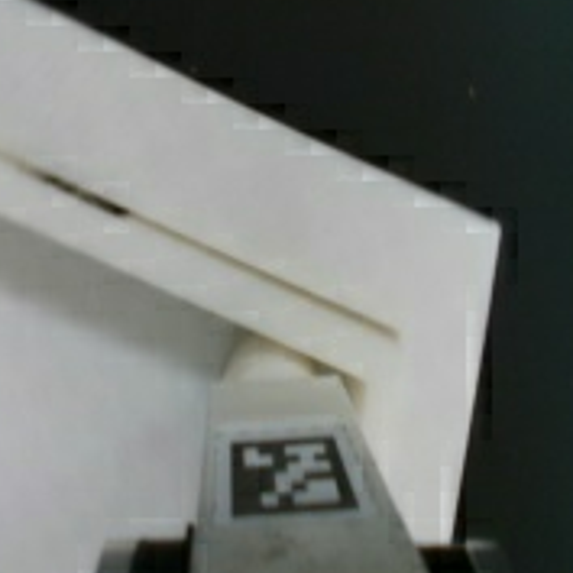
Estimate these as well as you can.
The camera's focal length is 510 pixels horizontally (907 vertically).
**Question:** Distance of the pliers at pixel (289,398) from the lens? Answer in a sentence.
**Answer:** The camera can't see the pliers from here.

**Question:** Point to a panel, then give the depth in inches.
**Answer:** (92,338), 5.7 in

